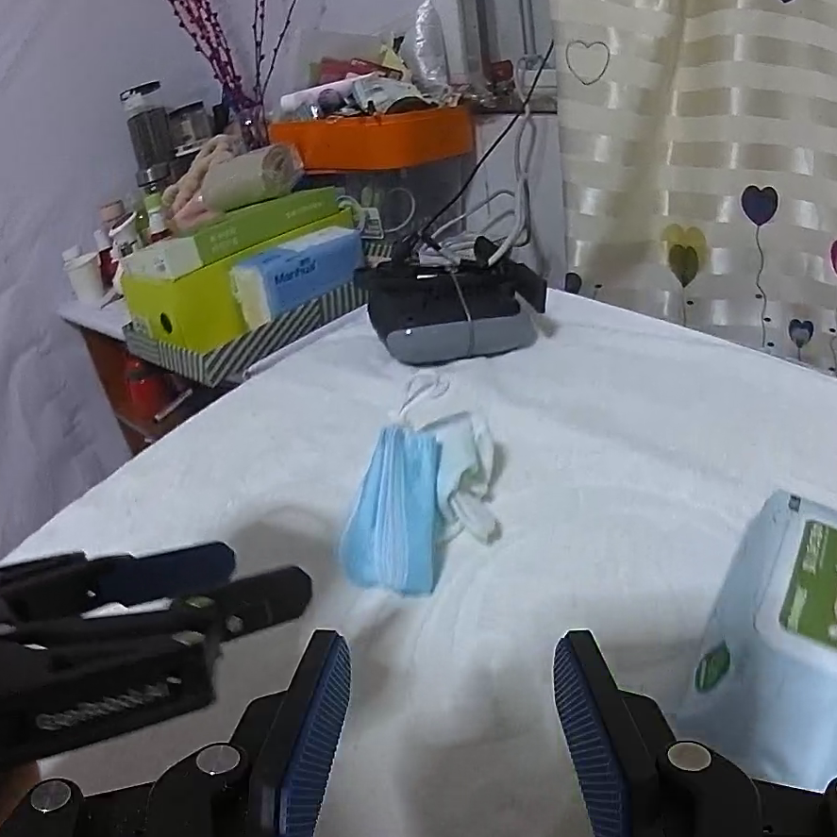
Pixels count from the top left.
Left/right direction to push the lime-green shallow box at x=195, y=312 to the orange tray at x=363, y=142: right.
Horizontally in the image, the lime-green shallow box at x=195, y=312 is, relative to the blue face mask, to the left.
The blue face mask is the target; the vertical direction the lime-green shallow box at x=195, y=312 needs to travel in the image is down.
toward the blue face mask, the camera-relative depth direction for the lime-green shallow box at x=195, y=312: closer
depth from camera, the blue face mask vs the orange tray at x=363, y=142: closer
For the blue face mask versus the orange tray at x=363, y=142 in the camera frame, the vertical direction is down.
